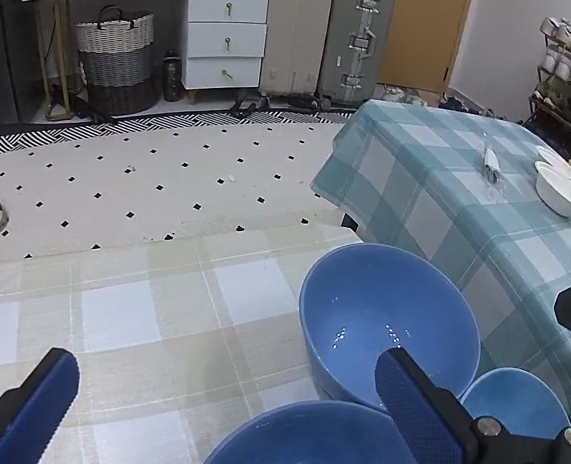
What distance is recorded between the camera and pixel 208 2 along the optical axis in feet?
3.914

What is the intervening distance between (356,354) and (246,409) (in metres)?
0.113

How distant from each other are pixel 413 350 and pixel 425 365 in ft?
0.073

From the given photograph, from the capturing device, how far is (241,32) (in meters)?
1.336

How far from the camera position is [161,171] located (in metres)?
1.099

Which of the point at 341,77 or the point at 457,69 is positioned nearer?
the point at 341,77

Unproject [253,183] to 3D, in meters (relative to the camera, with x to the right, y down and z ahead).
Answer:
(-0.099, -0.156, 1.130)

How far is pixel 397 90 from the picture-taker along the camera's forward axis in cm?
195.5

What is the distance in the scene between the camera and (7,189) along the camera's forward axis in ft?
2.973

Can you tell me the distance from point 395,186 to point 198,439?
460 millimetres

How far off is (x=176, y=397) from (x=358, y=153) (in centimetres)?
50.7

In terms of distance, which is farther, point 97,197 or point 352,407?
point 97,197

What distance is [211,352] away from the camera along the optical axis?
311 mm

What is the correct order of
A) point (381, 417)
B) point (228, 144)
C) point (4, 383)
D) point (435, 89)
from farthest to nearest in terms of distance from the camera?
point (435, 89), point (228, 144), point (4, 383), point (381, 417)

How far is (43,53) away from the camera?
1.227 metres

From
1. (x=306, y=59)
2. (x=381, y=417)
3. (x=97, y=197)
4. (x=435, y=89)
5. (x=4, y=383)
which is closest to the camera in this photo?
(x=381, y=417)

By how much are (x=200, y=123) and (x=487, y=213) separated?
1.222 metres

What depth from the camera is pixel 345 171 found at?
654 mm

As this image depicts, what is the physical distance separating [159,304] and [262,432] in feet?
0.622

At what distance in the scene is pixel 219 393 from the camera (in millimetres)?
283

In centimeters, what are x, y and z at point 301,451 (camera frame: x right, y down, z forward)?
(1.7, 15.2, 21.6)

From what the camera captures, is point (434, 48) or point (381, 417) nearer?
point (381, 417)

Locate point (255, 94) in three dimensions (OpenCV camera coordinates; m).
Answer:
(-0.128, -0.653, 1.603)
